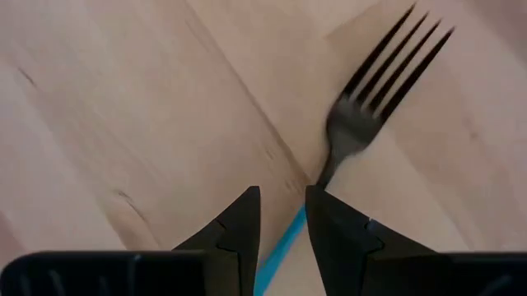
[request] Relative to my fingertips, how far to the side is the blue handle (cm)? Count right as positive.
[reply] -0.7
